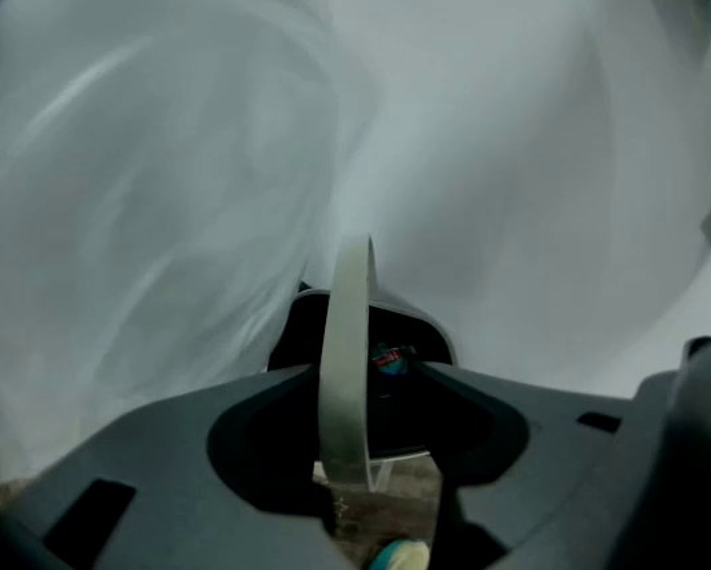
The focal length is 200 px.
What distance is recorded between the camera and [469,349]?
308 millimetres

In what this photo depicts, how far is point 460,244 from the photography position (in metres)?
0.202

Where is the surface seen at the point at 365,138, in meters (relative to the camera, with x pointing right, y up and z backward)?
(0.008, 0.141, -0.166)

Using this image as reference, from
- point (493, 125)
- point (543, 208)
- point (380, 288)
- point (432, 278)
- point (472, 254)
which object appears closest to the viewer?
point (493, 125)

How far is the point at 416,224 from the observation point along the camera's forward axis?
0.677ft

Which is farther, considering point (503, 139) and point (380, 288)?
point (380, 288)

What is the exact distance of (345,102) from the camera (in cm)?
14.8

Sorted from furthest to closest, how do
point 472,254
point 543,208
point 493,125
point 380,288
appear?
point 380,288, point 472,254, point 543,208, point 493,125

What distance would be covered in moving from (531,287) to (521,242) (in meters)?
0.067

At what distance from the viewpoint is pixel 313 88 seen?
0.478 ft

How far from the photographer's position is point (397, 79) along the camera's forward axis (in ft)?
0.395

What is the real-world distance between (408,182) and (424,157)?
0.097 ft

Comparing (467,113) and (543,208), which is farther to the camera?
(543,208)

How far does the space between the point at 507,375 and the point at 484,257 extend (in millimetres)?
282

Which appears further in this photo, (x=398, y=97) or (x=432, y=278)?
(x=432, y=278)

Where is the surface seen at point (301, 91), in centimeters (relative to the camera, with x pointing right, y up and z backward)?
(-5.9, 19.5, -15.0)

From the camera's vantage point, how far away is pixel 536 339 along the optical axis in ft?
0.793

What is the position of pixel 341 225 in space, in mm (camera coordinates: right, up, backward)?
(-18, 74, -243)

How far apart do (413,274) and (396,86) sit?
0.682 feet

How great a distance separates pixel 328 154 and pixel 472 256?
19.6cm

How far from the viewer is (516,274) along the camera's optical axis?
196 millimetres

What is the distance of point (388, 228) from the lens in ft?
0.730

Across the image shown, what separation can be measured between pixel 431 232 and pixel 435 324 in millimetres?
149
